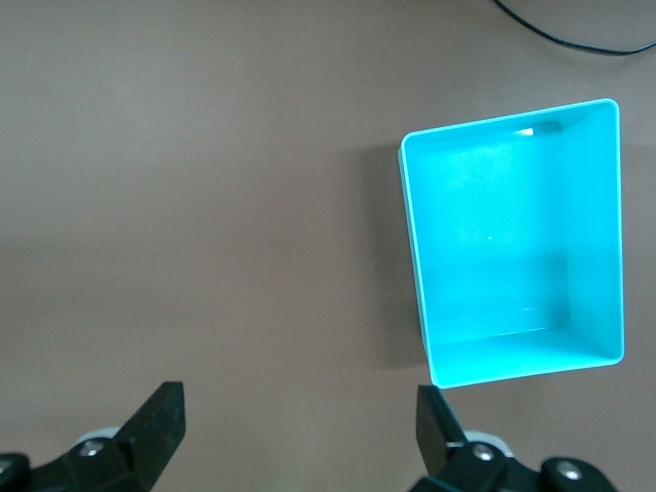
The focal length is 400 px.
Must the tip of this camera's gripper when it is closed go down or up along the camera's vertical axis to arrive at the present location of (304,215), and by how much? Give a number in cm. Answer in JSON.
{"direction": "up", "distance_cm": 10.5}

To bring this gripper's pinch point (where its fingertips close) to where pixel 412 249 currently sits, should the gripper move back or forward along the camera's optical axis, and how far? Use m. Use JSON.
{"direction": "forward", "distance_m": 0.373}

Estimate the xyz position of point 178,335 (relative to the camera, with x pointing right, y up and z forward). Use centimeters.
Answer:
(-23.2, -13.5, 60.6)

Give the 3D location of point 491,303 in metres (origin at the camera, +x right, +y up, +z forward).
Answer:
(0.238, -0.083, 0.585)

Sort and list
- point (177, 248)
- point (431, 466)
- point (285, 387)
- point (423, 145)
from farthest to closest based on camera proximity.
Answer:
point (285, 387) > point (177, 248) > point (423, 145) > point (431, 466)

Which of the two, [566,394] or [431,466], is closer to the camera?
[431,466]

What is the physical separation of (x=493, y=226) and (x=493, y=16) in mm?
273

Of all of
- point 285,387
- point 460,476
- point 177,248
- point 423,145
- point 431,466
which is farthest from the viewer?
point 285,387

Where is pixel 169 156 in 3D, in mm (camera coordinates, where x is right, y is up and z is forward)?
(-224, 127, 550)

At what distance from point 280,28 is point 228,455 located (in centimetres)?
65.2

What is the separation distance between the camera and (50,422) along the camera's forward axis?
0.642m

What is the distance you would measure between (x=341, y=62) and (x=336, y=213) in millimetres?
201

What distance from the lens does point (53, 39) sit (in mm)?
523

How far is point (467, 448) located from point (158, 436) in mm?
95

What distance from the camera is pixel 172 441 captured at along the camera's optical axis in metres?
0.139

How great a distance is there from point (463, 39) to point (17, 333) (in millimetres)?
779

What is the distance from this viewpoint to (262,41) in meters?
0.517

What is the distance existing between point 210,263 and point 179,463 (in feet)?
1.154

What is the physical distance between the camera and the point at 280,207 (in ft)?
1.845

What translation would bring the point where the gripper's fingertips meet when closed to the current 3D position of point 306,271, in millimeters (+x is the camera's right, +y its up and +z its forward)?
(-23, 26, 417)

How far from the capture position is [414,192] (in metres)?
0.553

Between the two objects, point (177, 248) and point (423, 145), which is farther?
point (177, 248)

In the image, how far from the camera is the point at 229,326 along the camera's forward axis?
601 mm

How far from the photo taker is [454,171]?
21.51 inches

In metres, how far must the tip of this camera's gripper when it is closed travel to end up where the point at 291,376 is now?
0.477

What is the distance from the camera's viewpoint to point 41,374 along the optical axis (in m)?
0.624

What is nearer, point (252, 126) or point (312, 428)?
point (252, 126)
